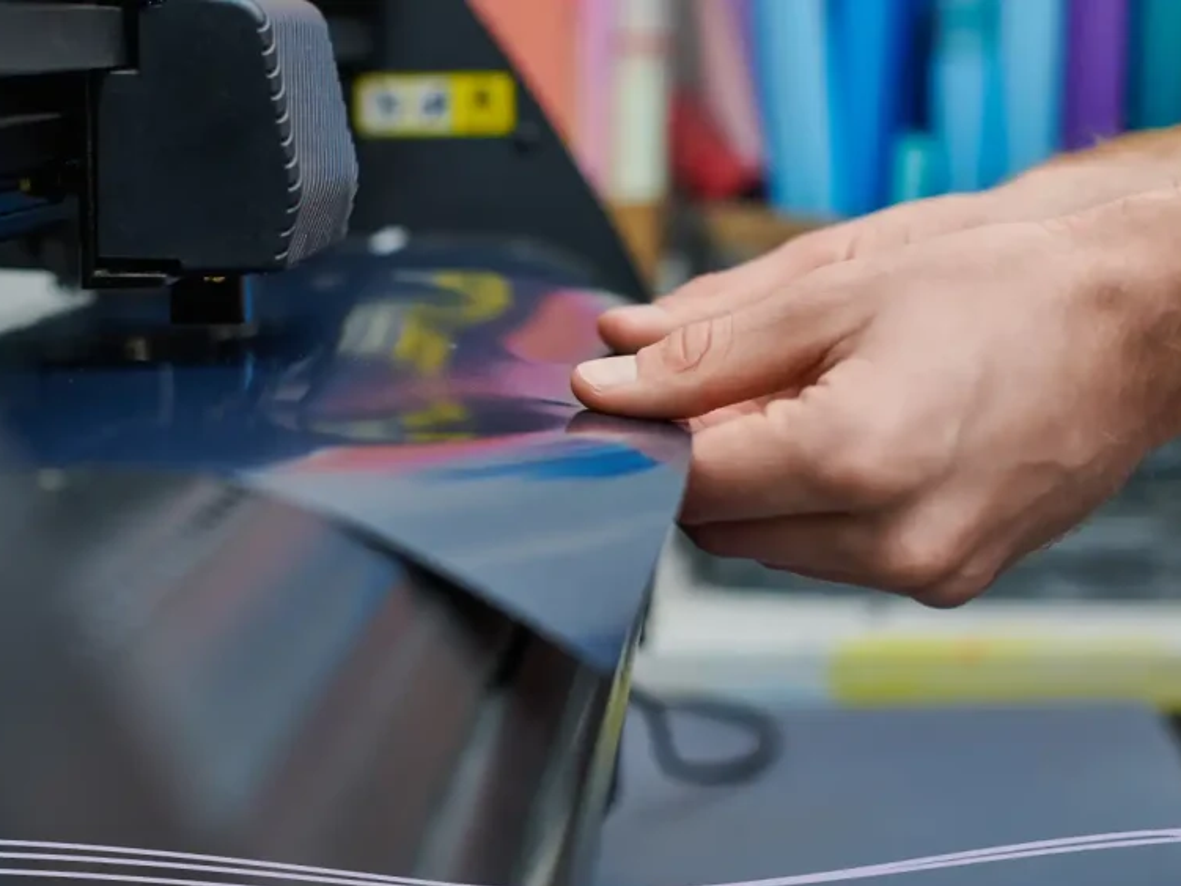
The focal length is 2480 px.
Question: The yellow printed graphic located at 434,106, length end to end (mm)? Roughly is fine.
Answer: about 60 millimetres

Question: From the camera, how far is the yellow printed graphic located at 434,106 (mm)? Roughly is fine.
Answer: about 898 millimetres

